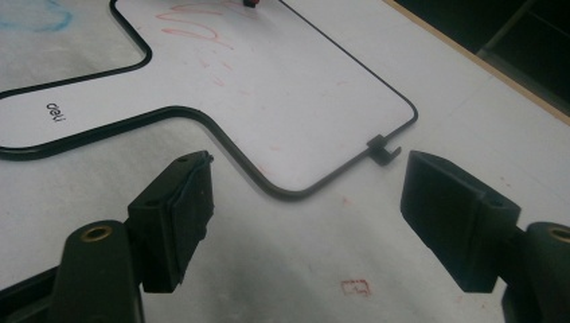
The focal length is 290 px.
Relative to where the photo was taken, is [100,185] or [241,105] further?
[241,105]

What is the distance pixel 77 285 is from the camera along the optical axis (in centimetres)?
5.1

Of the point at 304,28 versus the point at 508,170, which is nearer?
the point at 508,170

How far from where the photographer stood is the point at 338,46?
26.6 centimetres

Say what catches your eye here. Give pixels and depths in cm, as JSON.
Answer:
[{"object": "whiteboard", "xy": [269, 66], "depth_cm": 21.3}]

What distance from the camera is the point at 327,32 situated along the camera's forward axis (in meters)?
0.286

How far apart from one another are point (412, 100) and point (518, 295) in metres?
0.217

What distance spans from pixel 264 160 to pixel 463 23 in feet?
5.504

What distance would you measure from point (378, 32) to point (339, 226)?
260 mm

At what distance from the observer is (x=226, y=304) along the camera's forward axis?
0.112 m

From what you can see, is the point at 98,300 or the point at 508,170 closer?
the point at 98,300

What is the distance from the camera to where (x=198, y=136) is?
0.158 m

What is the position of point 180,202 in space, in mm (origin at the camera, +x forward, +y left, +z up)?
(72, 26, -10)

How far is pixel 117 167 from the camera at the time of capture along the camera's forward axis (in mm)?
133

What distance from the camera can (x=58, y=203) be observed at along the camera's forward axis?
4.57 inches

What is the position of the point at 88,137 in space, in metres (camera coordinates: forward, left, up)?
(0.135, 0.091, 0.011)

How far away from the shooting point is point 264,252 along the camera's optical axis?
129 millimetres

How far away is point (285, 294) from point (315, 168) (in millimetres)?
68
